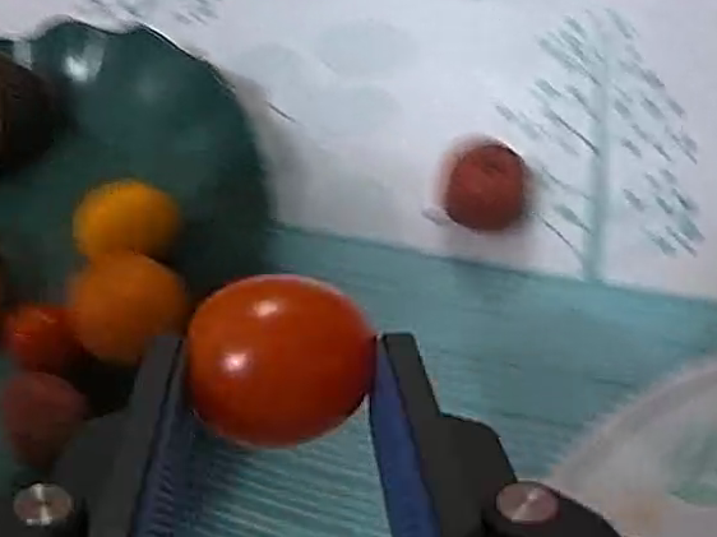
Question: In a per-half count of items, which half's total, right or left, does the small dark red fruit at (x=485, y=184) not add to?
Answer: left

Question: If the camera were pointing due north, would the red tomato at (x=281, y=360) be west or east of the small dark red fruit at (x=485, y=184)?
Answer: west

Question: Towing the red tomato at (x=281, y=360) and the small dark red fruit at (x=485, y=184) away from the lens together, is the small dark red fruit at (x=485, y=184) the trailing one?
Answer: no

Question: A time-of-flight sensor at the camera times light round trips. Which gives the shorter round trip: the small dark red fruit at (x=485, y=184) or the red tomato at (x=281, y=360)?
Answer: the red tomato

